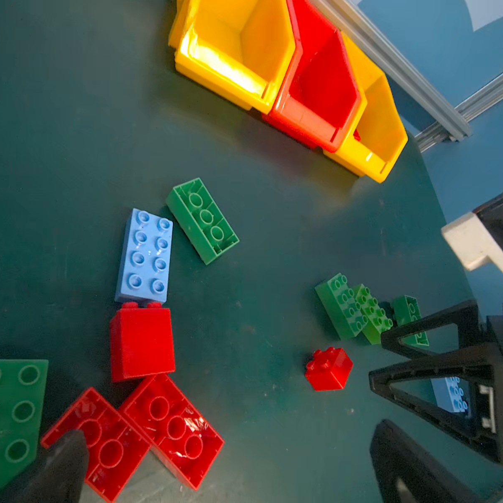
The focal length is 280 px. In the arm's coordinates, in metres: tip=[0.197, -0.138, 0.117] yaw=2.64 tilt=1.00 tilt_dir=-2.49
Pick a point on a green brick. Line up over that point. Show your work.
Green brick: pixel (0, 421)
Spot straight below the gripper: (138, 425)
Error right in the image ≈ -0.066 m
Error up in the image ≈ 0.004 m
Image right, in the arm's axes = (cos(yaw), sin(yaw)) = (cos(2.64), sin(2.64)) = (-0.877, 0.481)
Image up, in the arm's axes = (-sin(yaw), cos(yaw)) = (-0.481, -0.877)
Move = error right × image right + error up × image up = -0.066 × (-0.877, 0.481) + 0.004 × (-0.481, -0.877) = (0.056, -0.035) m
Goal = tip + move = (0.197, -0.138) + (0.056, -0.035) = (0.253, -0.173) m
Length of the move = √(0.056² + (-0.035)²) = 0.066 m
Lined up before moving (within 0.02 m)? 0.066 ≥ 0.02, so no
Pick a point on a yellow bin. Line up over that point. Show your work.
Yellow bin: pixel (232, 39)
Spot straight below the gripper: (138, 425)
Error right in the image ≈ 0.076 m
Error up in the image ≈ 0.431 m
Image right, in the arm's axes = (cos(yaw), sin(yaw)) = (cos(2.64), sin(2.64)) = (-0.877, 0.481)
Image up, in the arm's axes = (-sin(yaw), cos(yaw)) = (-0.481, -0.877)
Move = error right × image right + error up × image up = 0.076 × (-0.877, 0.481) + 0.431 × (-0.481, -0.877) = (-0.274, -0.341) m
Goal = tip + move = (0.197, -0.138) + (-0.274, -0.341) = (-0.077, -0.479) m
Length of the move = √((-0.274)² + (-0.341)²) = 0.437 m
Lined up before moving (within 0.02 m)? 0.437 ≥ 0.02, so no
